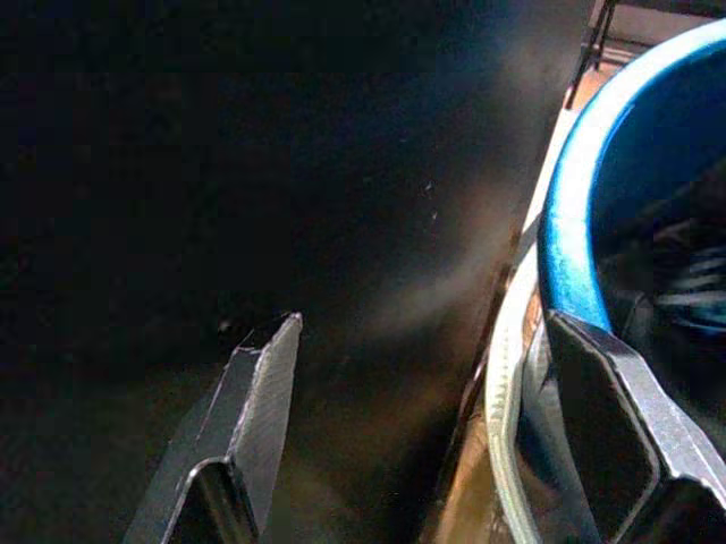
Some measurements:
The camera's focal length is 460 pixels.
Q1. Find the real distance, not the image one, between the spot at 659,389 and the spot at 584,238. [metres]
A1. 0.085 m.

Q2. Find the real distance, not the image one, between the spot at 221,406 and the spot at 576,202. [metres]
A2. 0.146 m.

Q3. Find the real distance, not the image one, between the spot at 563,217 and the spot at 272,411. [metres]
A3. 0.124 m.

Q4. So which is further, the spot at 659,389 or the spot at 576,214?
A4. The spot at 576,214.

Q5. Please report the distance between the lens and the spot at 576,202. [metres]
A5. 0.170 m.

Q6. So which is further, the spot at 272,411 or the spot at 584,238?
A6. The spot at 584,238.

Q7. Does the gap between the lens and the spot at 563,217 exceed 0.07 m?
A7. Yes.

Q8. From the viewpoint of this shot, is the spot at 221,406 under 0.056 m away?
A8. No.

